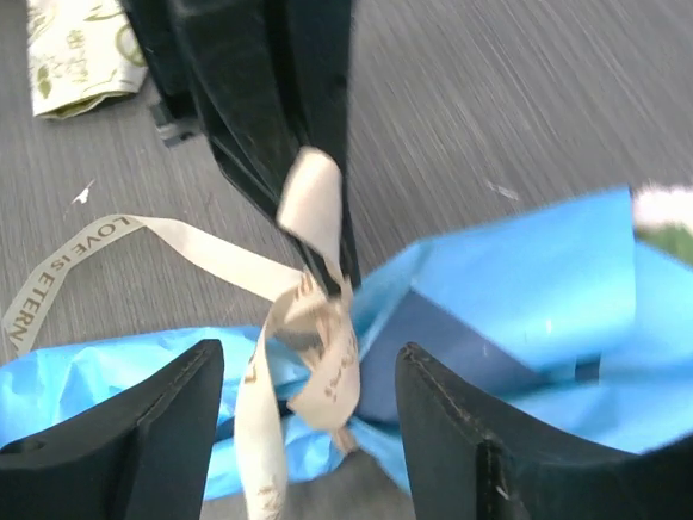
To reach the paper located at (85, 55), which is stationary, would the beige ribbon located at (309, 317) move closer to the camera or farther from the camera?
Farther.
The paper located at (85, 55) is the target. Which way does the beige ribbon located at (309, 317) have to move in the image to reach it, right or left?
Left.
To put the beige ribbon located at (309, 317) at the paper located at (85, 55), which way in the frame must it move? Answer with up or down.
Up.
